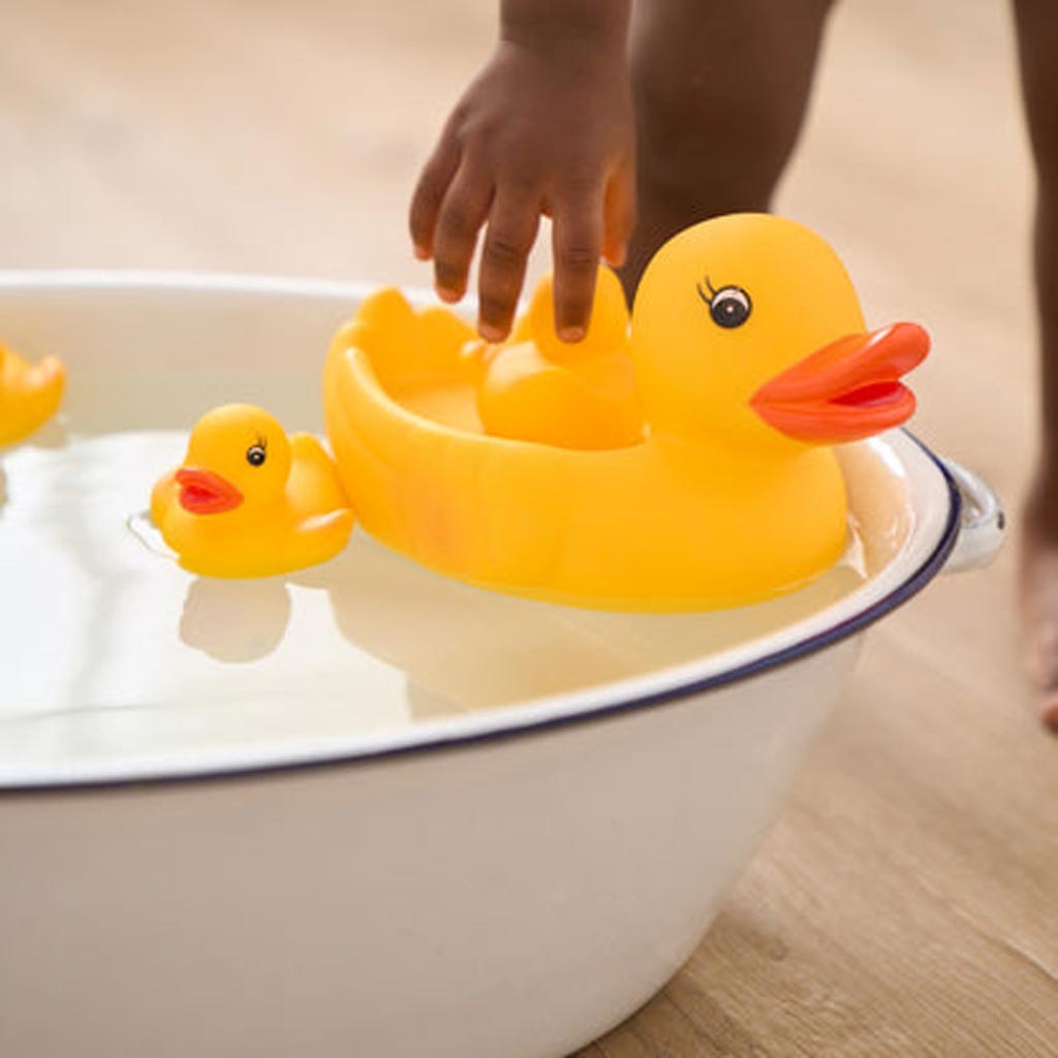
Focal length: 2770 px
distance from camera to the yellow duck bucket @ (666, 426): 851 millimetres.
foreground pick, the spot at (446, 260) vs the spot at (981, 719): The spot at (446, 260).
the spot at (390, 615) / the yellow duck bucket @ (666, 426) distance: 106 millimetres.
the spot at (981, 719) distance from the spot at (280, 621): 306 millimetres.
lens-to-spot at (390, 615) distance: 869 millimetres.
